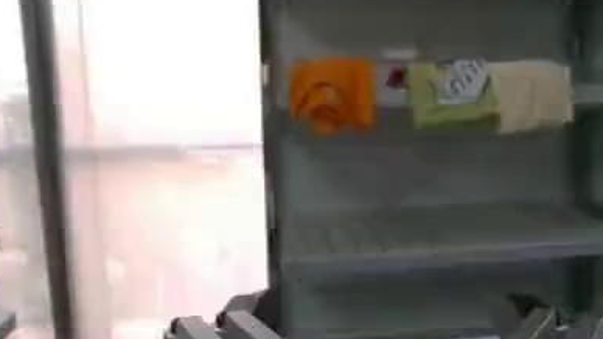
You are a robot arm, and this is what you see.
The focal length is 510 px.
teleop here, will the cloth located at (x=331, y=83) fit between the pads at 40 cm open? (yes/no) yes
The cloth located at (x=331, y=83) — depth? I'd estimate 106.5 cm.
